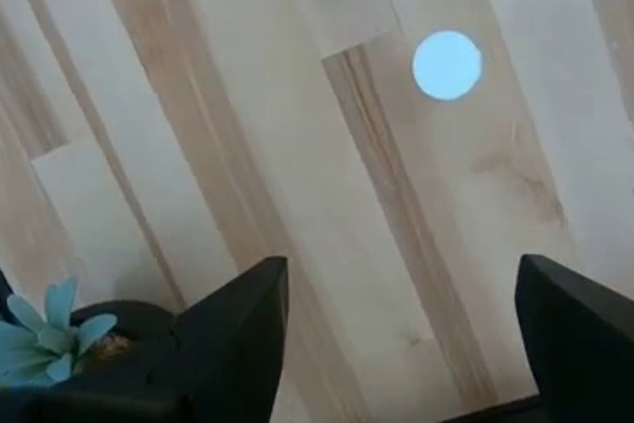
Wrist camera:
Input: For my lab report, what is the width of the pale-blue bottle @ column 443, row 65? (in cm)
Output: Around 2.7 cm
